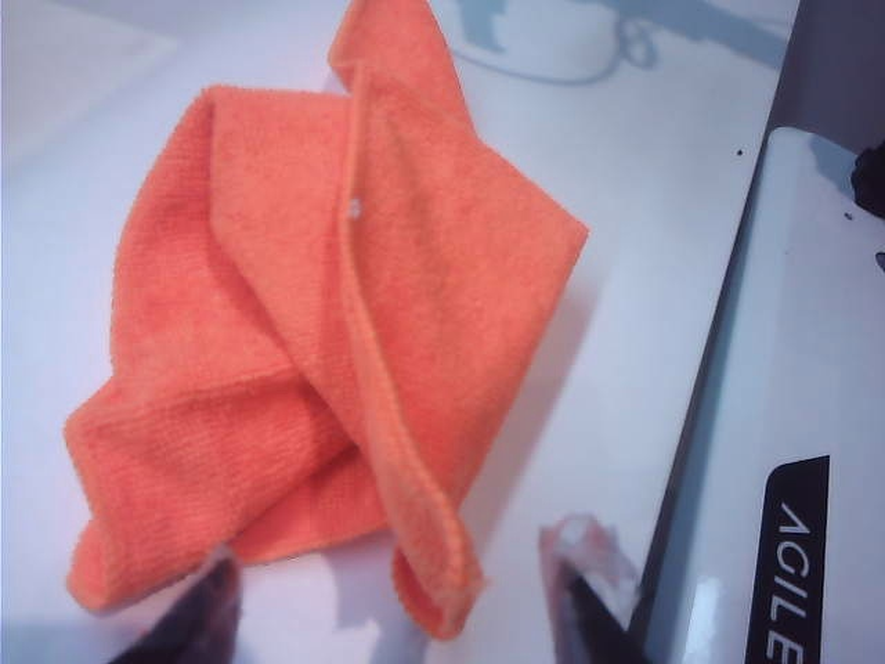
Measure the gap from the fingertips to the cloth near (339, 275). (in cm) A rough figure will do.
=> 9 cm
